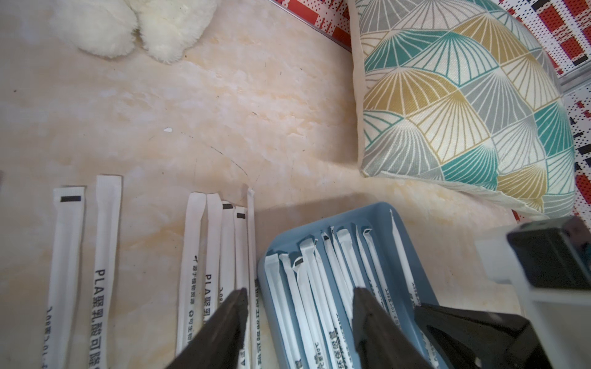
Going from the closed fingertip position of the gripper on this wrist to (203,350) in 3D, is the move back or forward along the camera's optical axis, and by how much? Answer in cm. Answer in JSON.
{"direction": "back", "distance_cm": 3.5}

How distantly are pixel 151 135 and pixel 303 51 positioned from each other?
0.287 metres

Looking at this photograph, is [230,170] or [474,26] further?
[474,26]

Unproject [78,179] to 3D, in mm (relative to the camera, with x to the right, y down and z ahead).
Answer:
(-167, -2, 158)

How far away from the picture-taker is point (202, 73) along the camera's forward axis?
0.249 m

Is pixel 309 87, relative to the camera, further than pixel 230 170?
Yes

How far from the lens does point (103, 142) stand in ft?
0.571

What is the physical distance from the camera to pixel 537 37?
0.472m

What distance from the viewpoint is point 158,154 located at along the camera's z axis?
0.191 m

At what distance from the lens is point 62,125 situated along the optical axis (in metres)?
0.165

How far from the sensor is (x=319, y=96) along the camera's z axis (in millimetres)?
340

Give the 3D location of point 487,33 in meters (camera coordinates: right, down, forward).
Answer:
(0.230, -0.171, 0.252)

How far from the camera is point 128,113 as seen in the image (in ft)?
0.630

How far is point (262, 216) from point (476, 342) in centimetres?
19.8

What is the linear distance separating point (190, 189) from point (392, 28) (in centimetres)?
32.4

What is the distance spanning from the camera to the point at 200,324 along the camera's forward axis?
6.30 inches

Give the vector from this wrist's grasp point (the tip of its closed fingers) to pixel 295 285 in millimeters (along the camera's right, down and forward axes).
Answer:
(-4, 43, 106)

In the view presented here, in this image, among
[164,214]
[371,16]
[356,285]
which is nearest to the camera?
[164,214]

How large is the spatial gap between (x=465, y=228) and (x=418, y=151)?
11.95 inches

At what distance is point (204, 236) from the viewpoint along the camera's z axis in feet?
0.601

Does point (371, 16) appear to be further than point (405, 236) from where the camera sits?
Yes

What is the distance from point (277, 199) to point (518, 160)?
0.316 m

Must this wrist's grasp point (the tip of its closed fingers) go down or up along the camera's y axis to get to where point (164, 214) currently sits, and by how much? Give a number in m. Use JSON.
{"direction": "up", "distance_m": 0.025}

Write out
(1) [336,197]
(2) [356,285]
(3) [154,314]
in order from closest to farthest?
(3) [154,314] < (2) [356,285] < (1) [336,197]

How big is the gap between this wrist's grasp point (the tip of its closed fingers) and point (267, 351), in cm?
11.6

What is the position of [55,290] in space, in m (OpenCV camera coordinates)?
(-0.154, 0.064, 0.132)

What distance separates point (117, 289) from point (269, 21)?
39.7 centimetres
